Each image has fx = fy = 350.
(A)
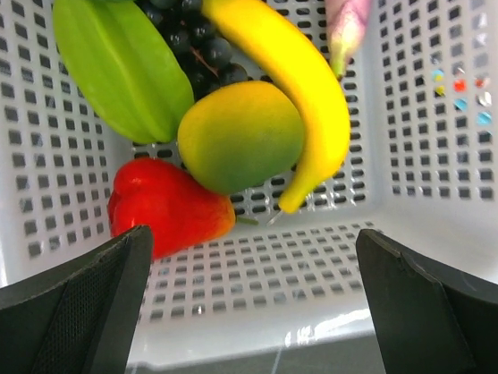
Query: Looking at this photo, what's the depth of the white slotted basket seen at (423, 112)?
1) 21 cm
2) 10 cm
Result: 1) 21 cm
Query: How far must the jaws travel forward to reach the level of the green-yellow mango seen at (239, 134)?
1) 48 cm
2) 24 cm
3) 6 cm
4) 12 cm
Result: 3) 6 cm
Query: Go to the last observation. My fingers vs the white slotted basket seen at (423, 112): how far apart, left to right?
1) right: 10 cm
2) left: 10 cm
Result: 1) right: 10 cm
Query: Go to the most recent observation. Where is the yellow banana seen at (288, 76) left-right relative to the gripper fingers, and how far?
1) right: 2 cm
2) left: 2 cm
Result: 1) right: 2 cm
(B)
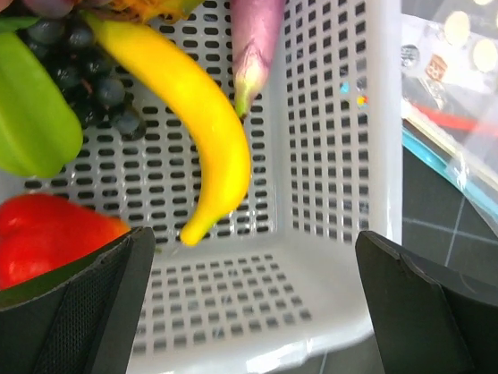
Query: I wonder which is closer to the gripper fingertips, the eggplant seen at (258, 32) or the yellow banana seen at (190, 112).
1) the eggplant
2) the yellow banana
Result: 2) the yellow banana
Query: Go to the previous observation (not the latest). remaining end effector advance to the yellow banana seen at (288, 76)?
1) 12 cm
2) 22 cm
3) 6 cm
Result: 1) 12 cm
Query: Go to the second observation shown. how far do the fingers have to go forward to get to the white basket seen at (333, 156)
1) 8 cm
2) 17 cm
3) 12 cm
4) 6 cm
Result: 1) 8 cm
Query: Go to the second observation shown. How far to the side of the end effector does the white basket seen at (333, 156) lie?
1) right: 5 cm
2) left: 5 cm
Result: 1) right: 5 cm
